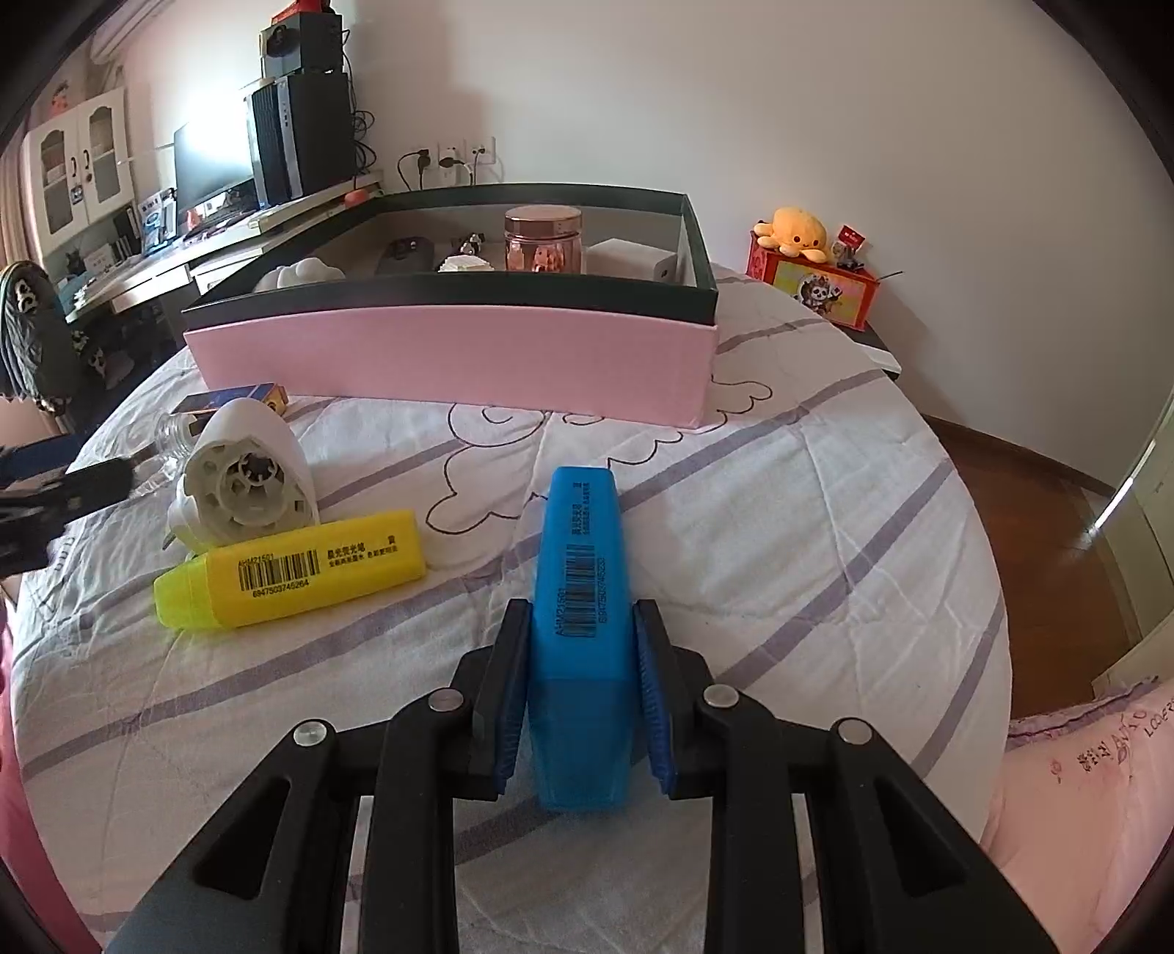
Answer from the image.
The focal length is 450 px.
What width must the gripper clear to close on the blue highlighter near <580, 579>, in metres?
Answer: 0.024 m
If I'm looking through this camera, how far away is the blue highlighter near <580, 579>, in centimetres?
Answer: 11.5 cm
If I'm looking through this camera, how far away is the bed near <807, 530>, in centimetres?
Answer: 14.0 cm
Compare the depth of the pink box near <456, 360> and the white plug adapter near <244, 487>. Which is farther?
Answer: the pink box
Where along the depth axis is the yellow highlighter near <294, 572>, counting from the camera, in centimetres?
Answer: 11.4 cm
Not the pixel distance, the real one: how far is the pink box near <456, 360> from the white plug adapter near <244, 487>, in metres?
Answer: 0.096 m
